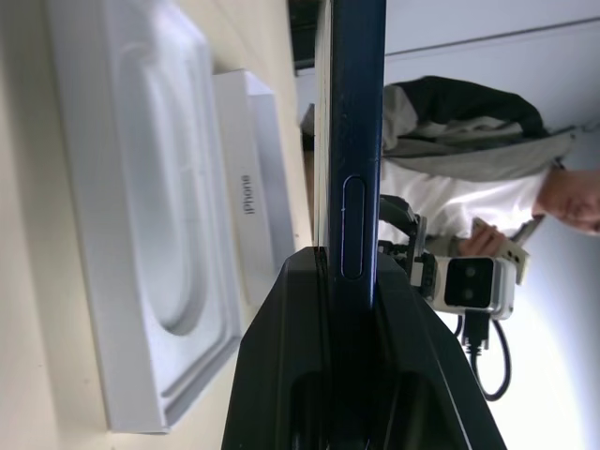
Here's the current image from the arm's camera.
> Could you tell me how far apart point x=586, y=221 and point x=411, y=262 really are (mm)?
about 826 mm
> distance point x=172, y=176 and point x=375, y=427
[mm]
about 166 mm
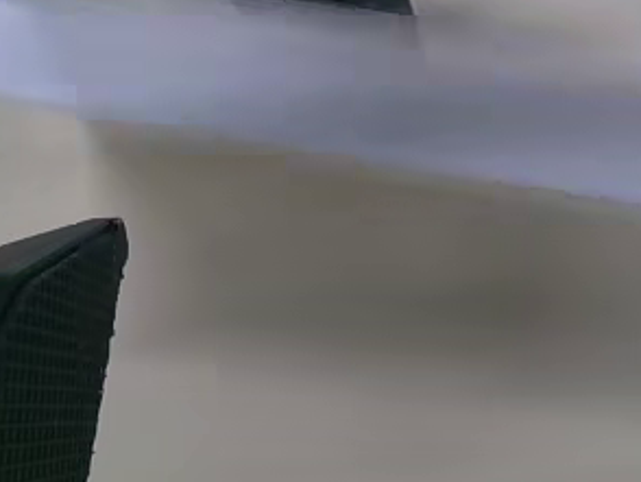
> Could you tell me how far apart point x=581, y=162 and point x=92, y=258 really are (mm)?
about 95 mm
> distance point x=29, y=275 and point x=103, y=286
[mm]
about 19 mm
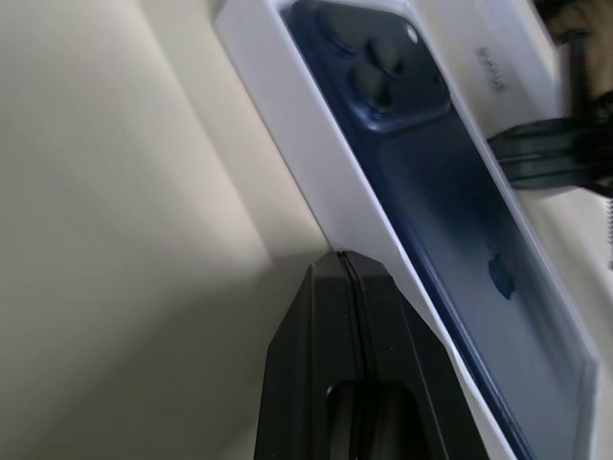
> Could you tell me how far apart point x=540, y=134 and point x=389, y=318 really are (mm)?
about 153 mm
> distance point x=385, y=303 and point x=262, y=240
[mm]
about 36 mm
